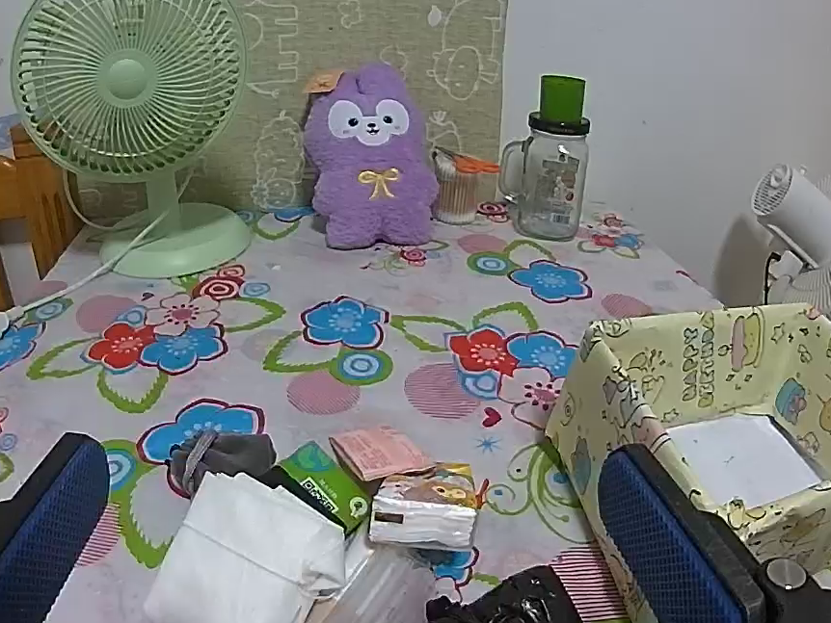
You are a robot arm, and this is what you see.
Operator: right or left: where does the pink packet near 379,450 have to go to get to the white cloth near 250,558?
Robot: left
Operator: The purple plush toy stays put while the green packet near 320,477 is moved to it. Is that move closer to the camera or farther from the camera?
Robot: farther
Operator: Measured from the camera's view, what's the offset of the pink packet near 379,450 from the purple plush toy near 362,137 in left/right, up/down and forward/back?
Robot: right 0.3 centimeters, down 25.0 centimeters, back 31.5 centimeters
